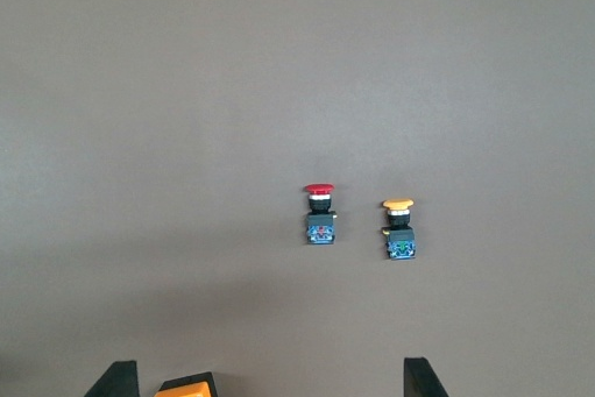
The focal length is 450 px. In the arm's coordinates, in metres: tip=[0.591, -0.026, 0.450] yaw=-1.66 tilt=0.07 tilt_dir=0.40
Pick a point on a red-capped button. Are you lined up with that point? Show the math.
Red-capped button: at (321, 213)
Spot straight below the gripper: (301, 229)
Offset right in the image ≈ 0.028 m
Offset up in the image ≈ 0.023 m
Image right, in the arm's axes = (cos(yaw), sin(yaw)) = (cos(-1.66), sin(-1.66)) = (-0.089, -0.996)
Image up, in the arm's axes = (-sin(yaw), cos(yaw)) = (0.996, -0.089)
Move = offset right × image right + offset up × image up = 0.028 × (-0.089, -0.996) + 0.023 × (0.996, -0.089) = (0.020, -0.030) m
Goal = tip + move = (0.591, -0.026) + (0.020, -0.030) = (0.611, -0.056) m
Length of the move = √(0.020² + (-0.030)²) = 0.036 m
Lined up (within 0.02 m)? 0.036 ≥ 0.02, so no
